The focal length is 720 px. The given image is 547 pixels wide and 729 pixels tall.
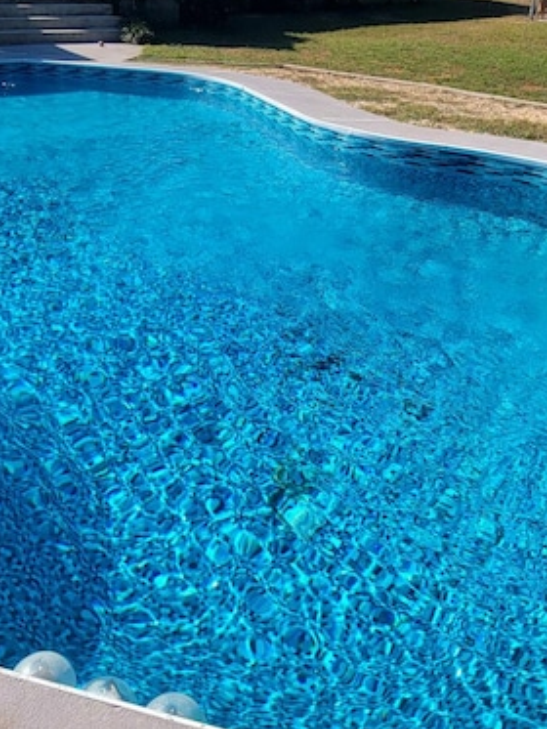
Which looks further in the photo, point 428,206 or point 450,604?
point 428,206

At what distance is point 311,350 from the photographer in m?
5.66

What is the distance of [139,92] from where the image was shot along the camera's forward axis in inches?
486

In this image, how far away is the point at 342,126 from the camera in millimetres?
9506

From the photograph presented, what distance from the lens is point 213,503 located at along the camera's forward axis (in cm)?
427

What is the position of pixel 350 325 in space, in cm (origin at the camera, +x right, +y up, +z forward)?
(63, 36, 607)

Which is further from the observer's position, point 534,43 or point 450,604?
point 534,43

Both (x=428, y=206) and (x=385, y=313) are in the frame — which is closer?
(x=385, y=313)

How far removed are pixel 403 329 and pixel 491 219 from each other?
2.88m

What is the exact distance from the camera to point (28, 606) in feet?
11.9

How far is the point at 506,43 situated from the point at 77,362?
15.1 m

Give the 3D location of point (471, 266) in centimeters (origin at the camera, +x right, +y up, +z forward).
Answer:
(194, 101, 723)

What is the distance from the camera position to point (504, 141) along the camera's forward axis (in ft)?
30.0

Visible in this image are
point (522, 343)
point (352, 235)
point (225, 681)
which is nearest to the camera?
point (225, 681)

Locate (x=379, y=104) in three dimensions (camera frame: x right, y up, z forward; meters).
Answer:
(1.59, 3.98, 10.75)

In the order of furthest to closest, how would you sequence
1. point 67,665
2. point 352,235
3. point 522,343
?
point 352,235
point 522,343
point 67,665

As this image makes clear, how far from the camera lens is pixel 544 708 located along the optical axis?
11.1 ft

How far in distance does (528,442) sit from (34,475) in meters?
3.17

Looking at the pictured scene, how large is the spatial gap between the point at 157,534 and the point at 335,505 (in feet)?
3.38

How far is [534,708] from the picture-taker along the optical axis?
340 cm

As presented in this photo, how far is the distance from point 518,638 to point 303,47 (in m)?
14.2

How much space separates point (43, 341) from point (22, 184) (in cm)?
374

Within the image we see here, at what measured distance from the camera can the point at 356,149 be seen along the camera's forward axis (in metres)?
9.40
